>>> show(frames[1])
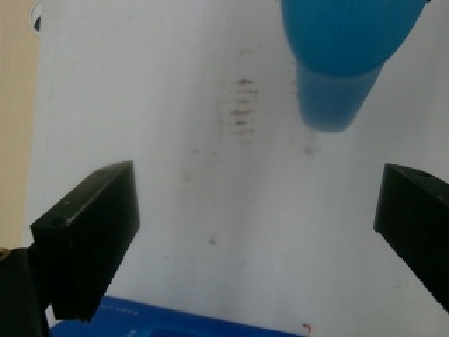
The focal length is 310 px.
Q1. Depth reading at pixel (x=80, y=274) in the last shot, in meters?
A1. 0.07 metres.

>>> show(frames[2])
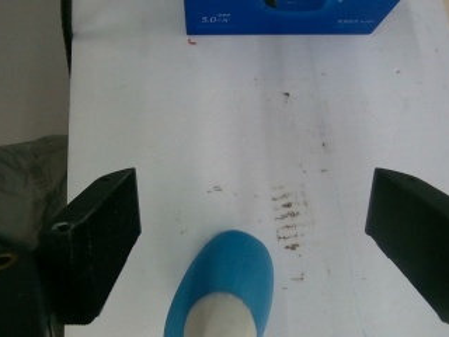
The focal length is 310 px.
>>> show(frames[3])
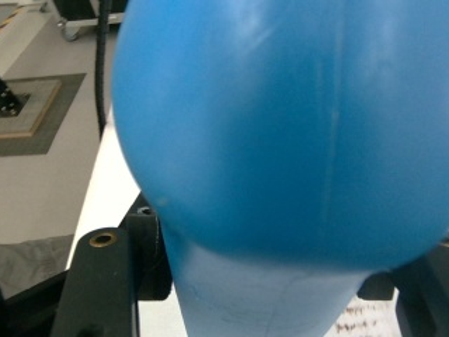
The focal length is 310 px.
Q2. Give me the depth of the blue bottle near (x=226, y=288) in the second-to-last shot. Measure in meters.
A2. 0.15 metres.

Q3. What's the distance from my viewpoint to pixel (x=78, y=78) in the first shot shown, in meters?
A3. 0.37 metres.

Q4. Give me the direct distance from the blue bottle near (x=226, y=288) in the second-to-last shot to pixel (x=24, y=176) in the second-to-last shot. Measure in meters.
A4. 0.38 metres.

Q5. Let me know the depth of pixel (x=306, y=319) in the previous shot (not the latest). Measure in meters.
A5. 0.31 metres.

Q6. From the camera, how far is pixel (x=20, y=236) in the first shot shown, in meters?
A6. 0.40 metres.

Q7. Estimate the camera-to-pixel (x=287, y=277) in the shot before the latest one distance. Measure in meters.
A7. 0.32 metres.

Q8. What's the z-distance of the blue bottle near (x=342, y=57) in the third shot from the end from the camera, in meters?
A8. 0.11 metres.

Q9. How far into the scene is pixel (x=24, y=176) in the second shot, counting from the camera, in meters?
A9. 0.41 metres.

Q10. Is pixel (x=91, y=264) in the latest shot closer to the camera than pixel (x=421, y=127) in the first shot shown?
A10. Yes.

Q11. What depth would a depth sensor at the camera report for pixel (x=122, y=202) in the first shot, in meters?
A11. 0.09 metres.

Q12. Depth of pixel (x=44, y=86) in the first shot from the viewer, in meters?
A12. 0.38 metres.

